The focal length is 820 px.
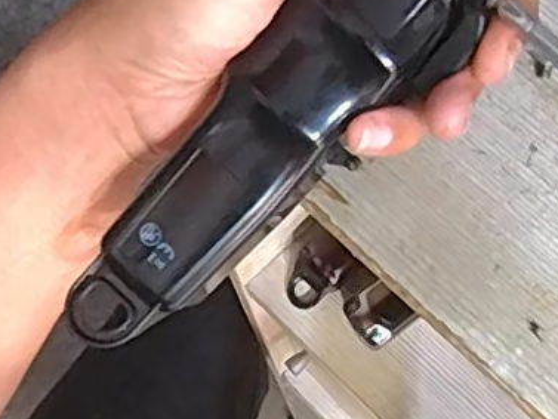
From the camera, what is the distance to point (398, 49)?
231mm

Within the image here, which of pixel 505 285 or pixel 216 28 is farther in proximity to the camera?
pixel 505 285

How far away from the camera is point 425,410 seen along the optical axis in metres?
0.51

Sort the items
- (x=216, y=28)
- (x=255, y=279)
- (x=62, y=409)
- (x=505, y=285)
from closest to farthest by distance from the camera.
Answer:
1. (x=216, y=28)
2. (x=505, y=285)
3. (x=255, y=279)
4. (x=62, y=409)

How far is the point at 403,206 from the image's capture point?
0.903ft

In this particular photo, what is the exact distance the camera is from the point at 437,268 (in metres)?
0.27

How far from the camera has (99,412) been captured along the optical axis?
2.138ft

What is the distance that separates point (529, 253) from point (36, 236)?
168mm

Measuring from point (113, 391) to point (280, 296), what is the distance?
193 millimetres

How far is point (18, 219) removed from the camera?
0.29 m

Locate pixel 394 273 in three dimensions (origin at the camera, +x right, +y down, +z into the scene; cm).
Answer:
(3.8, 2.1, 26.6)

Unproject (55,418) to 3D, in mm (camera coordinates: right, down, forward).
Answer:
(-171, 161, 646)

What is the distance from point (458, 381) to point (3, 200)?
32.8 cm

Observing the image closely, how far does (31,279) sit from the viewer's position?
0.30m

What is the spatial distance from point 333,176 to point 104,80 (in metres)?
0.08

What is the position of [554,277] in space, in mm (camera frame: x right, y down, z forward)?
(89, 22, 260)

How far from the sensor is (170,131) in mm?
267

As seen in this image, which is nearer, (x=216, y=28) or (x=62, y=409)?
(x=216, y=28)

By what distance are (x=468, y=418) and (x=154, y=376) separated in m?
0.27

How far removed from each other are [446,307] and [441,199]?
38mm

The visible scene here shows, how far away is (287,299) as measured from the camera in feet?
1.79

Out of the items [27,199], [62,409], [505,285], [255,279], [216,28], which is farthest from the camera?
[62,409]

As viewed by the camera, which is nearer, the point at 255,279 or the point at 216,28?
the point at 216,28
